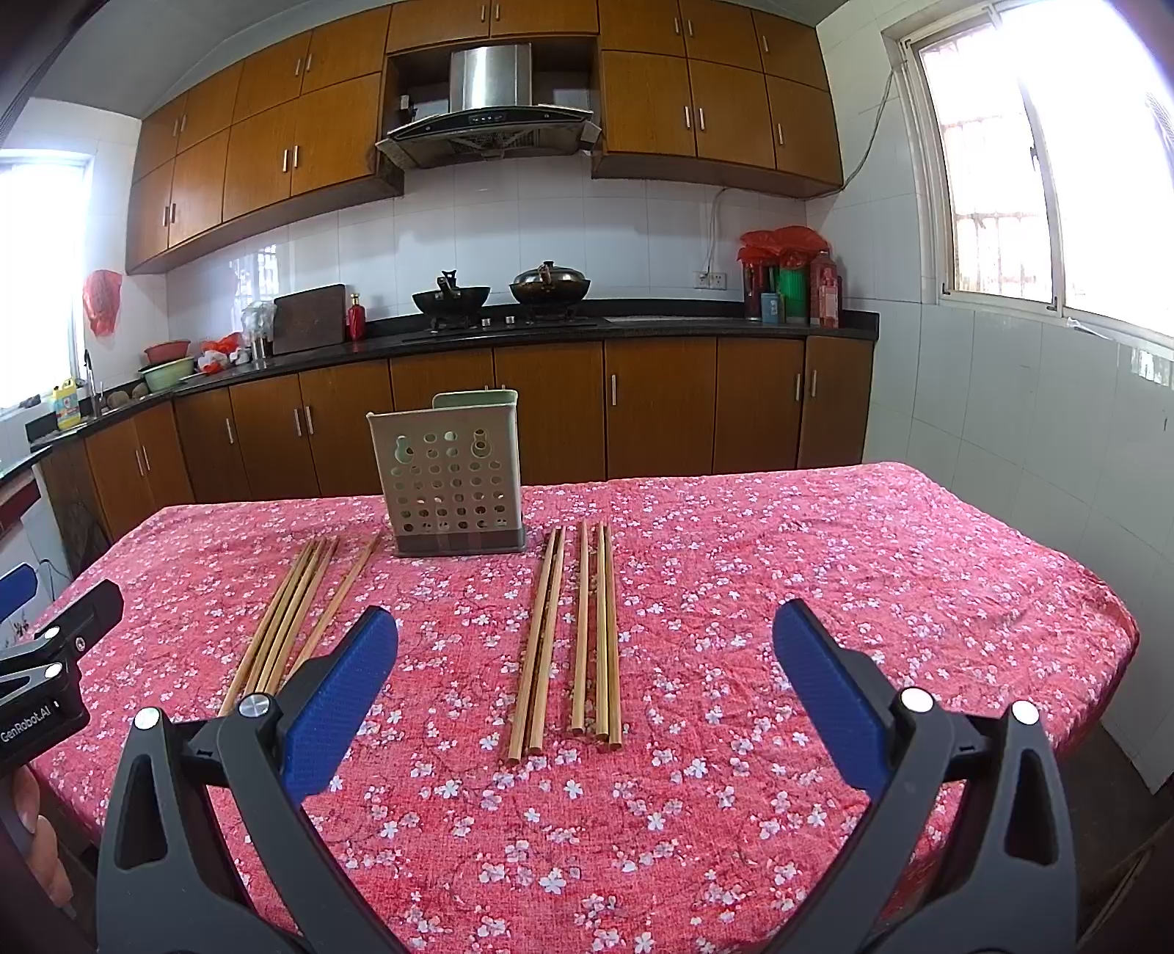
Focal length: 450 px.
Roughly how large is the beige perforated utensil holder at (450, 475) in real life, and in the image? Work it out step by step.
Physical size ≈ 15.7 cm
Edge pixels: (441, 394), (451, 555)
Apparent size = √((451 − 441)² + (555 − 394)²) = 161 px
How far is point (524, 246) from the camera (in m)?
1.894
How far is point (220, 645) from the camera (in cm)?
26.7
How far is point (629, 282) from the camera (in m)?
2.000
